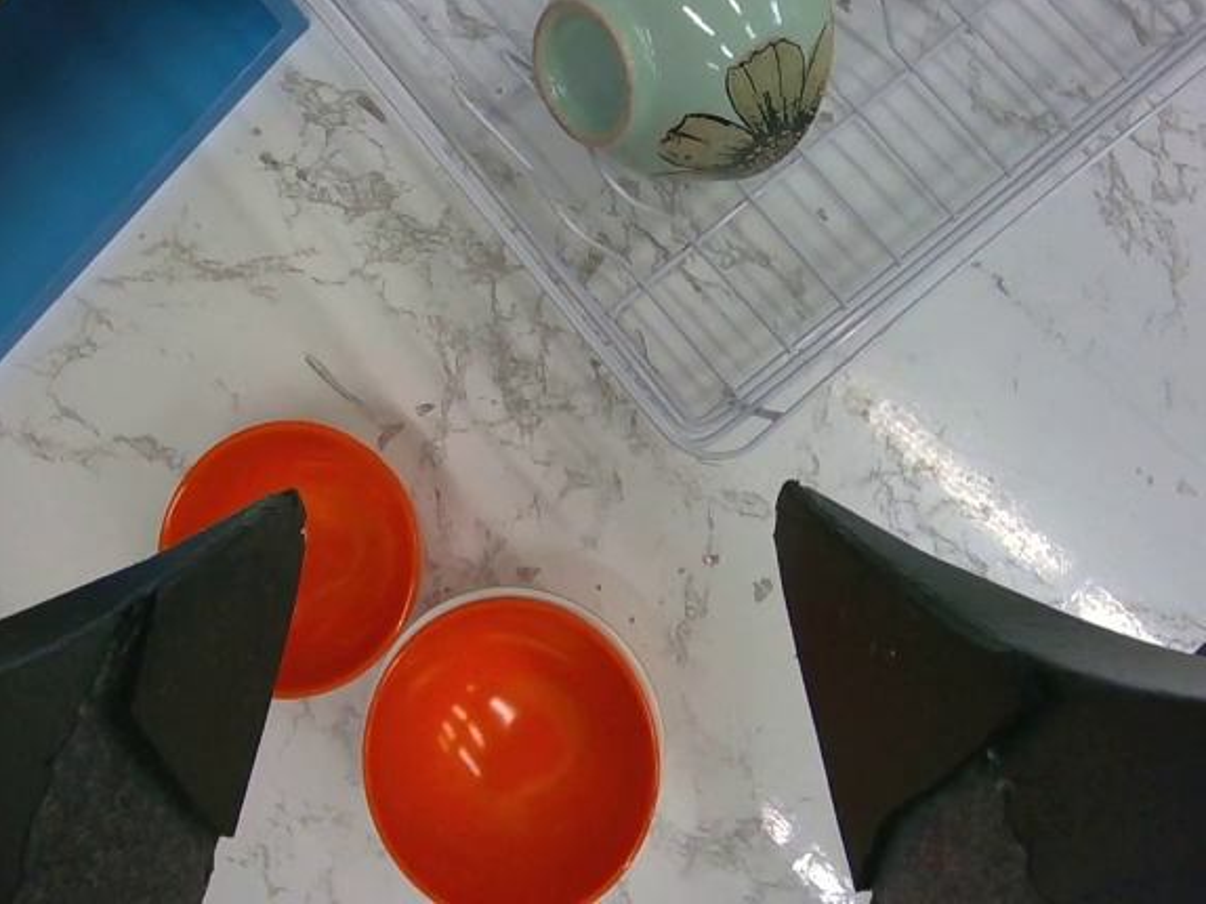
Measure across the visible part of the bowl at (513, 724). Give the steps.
True span ≈ 11.2 cm
Edges: (364, 746), (658, 746)
Span in the image = 658 − 364 = 294 px
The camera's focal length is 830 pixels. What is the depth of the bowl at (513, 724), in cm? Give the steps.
Depth = focal length × true span / span in the image = 830 × 11.2 / 294 = 31.6 cm
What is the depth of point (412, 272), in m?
0.398
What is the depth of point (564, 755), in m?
0.324
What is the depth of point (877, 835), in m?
0.104
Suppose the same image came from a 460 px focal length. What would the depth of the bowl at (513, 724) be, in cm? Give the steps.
Depth = focal length × true span / span in the image = 460 × 11.2 / 294 = 17.5 cm
